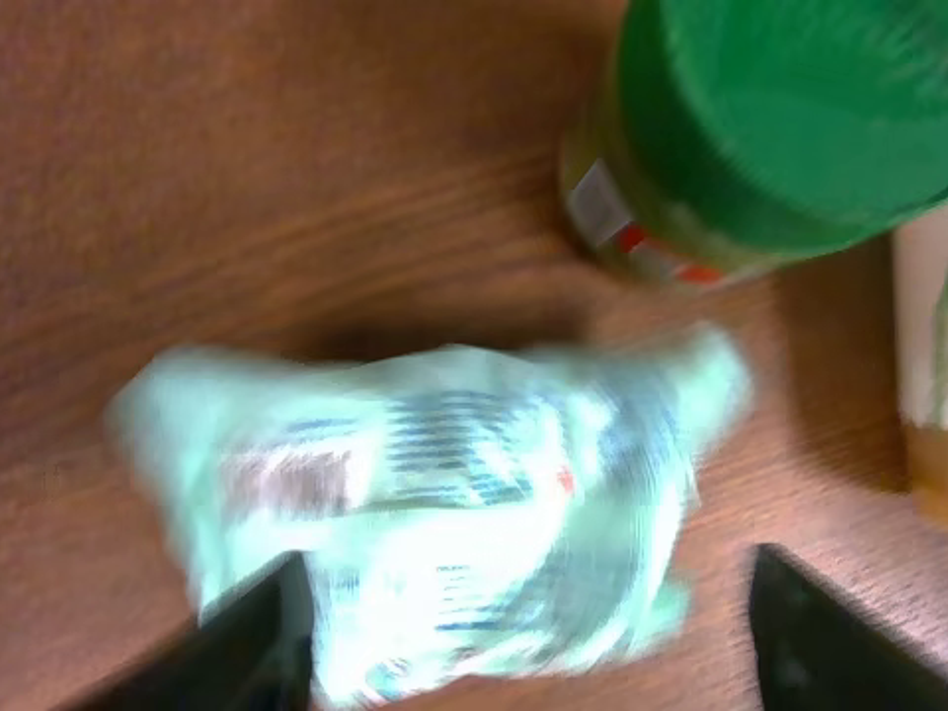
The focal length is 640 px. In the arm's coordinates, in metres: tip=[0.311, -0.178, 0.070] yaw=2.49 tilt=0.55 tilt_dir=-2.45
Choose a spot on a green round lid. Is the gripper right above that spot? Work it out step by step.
Green round lid: pixel (820, 111)
Spot straight below the gripper: (504, 534)
Error right in the image ≈ 0.046 m
Error up in the image ≈ 0.074 m
Image right, in the arm's axes = (cos(yaw), sin(yaw)) = (cos(2.49), sin(2.49)) = (-0.795, 0.606)
Image up, in the arm's axes = (-sin(yaw), cos(yaw)) = (-0.606, -0.795)
Move = error right · image right + error up · image up = 0.046 · (-0.795, 0.606) + 0.074 · (-0.606, -0.795) = (-0.081, -0.031) m
New position = tip + move = (0.311, -0.178) + (-0.081, -0.031) = (0.230, -0.209) m
Length of the move = √((-0.081)² + (-0.031)²) = 0.087 m
Lined up (within 0.02 m)? 0.087 ≥ 0.02, so no
